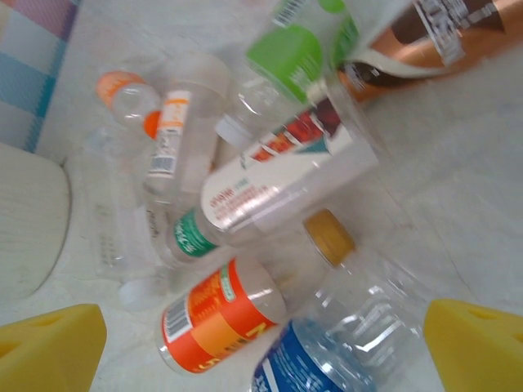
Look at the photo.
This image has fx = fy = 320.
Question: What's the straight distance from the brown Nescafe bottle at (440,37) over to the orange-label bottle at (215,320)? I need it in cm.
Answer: 22.5 cm

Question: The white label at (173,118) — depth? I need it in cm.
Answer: 29.2 cm

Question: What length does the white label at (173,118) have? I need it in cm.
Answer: 8.2 cm

